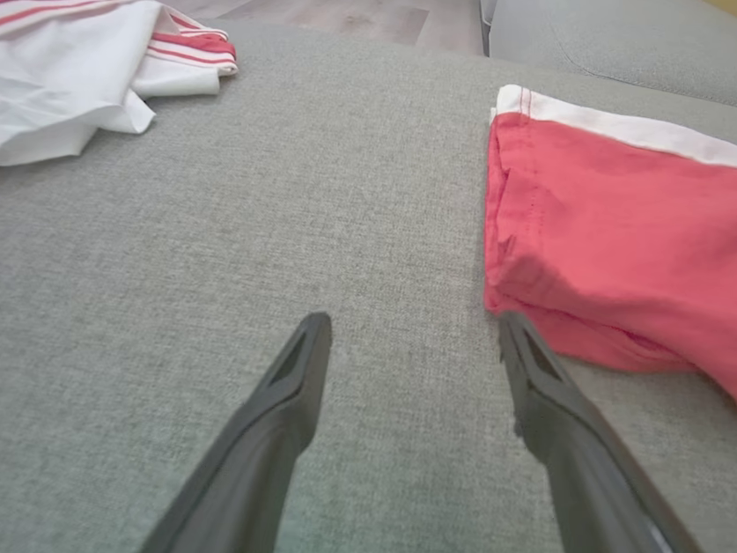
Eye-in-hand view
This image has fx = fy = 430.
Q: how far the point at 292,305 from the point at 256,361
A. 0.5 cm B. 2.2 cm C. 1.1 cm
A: B
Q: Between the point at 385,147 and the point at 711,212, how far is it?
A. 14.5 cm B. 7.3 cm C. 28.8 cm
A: A
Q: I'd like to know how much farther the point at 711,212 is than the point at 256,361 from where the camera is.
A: 2.6 cm
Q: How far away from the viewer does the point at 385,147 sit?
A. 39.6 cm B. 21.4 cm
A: B
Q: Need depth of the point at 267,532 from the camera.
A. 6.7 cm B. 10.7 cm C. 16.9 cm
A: A
